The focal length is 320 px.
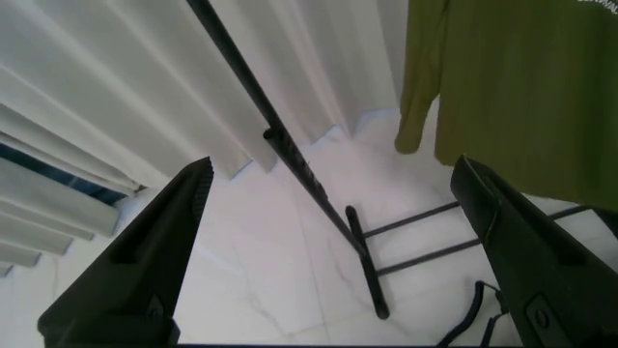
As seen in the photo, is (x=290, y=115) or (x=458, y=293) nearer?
(x=458, y=293)

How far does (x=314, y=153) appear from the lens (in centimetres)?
140.4

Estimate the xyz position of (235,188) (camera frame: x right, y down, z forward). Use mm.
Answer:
(-330, 57, 1455)

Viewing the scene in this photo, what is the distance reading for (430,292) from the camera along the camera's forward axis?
974 mm

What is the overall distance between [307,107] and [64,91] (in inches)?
32.69

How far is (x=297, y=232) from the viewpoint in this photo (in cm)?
123.6

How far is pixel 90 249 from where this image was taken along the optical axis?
1.588 metres

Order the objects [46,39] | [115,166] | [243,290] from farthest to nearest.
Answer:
[115,166]
[243,290]
[46,39]

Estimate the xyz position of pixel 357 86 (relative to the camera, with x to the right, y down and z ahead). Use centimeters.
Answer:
(20.8, -36.2, 127.4)

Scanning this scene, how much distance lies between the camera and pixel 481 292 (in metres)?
0.910

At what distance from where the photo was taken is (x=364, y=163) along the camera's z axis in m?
1.289

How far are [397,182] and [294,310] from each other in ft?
1.965

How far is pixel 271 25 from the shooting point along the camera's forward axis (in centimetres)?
99.0

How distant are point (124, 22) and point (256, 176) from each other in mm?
771

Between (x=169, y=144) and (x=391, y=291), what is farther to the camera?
(x=169, y=144)

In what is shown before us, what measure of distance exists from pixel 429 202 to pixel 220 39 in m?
0.981

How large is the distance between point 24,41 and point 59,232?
102.6cm

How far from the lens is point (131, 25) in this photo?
888mm

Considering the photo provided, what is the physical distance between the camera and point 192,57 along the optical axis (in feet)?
3.303

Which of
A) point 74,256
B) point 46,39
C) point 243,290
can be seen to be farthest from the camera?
point 74,256

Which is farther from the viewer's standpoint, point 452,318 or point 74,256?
point 74,256

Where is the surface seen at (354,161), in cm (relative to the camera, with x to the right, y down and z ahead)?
(20.1, -5.7, 130.9)

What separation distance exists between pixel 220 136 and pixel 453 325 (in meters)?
1.073
